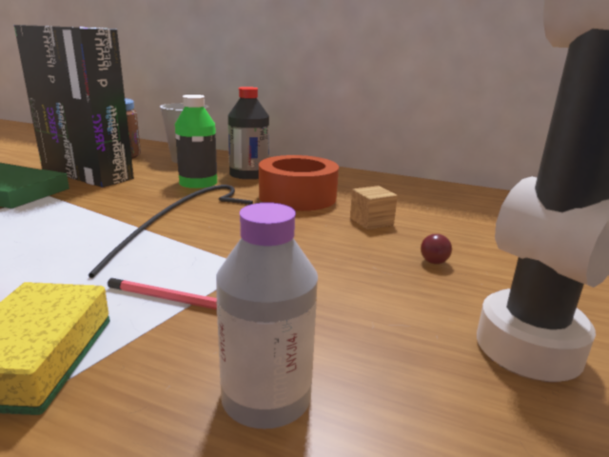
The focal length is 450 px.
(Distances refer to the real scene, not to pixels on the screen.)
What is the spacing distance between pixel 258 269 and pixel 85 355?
0.17 metres

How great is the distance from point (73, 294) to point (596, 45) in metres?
0.37

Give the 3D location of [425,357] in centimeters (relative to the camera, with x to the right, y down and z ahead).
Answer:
(9.0, 9.5, 33.5)

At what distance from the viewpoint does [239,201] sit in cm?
61.7

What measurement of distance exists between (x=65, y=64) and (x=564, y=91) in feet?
2.00

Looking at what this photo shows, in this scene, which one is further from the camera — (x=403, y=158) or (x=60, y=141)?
(x=403, y=158)

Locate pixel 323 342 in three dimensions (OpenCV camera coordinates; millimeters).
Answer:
(14, 87, 347)

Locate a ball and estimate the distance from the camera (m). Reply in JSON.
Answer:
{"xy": [436, 248], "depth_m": 0.457}

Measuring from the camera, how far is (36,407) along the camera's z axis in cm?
26.9

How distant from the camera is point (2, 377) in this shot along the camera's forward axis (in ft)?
0.85

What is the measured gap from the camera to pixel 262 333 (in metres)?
0.24

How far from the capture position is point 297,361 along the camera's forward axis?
0.847ft

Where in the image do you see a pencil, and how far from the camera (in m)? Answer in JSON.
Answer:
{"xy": [163, 293], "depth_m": 0.389}

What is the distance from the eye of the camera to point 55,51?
61.9 centimetres

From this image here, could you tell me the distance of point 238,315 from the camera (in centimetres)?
24.2

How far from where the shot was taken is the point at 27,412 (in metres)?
0.27

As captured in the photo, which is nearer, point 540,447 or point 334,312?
point 540,447

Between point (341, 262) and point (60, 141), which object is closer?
point (341, 262)

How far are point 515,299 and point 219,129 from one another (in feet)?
2.27
